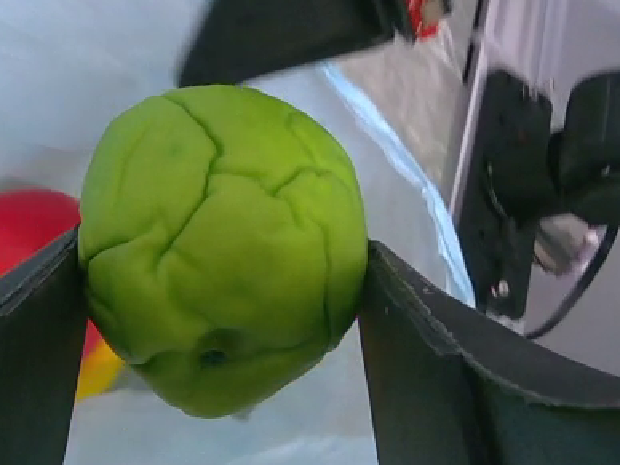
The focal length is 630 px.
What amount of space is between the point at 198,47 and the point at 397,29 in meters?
0.070

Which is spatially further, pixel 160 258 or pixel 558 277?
pixel 558 277

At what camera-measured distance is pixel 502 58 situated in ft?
1.759

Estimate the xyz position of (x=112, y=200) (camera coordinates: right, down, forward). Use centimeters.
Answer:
(-3.8, -0.6, 11.9)

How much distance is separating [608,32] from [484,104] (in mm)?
223

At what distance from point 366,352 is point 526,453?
3.13 inches

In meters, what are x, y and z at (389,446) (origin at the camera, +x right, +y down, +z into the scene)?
(0.014, 0.039, 0.121)

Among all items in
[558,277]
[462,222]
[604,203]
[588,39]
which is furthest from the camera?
[588,39]

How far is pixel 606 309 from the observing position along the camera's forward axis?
1.821 feet

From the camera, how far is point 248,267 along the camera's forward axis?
114 mm

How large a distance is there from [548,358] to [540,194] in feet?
1.287

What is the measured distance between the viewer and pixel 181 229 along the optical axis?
0.114 meters

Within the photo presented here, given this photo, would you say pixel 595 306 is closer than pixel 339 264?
No

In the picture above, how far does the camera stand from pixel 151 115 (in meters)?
0.124

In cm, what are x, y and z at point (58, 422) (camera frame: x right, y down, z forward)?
(-4.8, 3.6, 11.9)

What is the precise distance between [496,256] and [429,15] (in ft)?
1.011

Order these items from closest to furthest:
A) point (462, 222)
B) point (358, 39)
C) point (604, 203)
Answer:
point (358, 39)
point (604, 203)
point (462, 222)

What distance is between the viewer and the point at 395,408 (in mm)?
116

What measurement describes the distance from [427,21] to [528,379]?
0.516ft

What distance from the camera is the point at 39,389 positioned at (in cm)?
10.7

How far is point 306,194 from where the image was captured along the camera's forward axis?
0.119 m

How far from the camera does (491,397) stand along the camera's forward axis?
0.070 metres

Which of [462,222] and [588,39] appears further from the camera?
[588,39]
